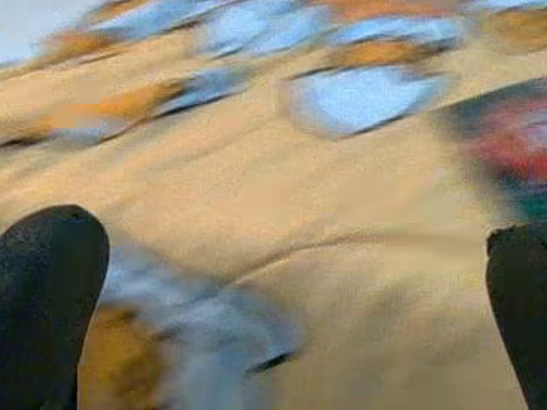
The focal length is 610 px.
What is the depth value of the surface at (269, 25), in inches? 29.1 in
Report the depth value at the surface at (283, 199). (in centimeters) 44.6 cm
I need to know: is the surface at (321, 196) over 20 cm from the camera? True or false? true
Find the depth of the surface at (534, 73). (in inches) 21.3 in
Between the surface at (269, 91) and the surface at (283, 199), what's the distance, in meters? 0.177 m
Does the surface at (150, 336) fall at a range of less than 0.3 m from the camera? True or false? false
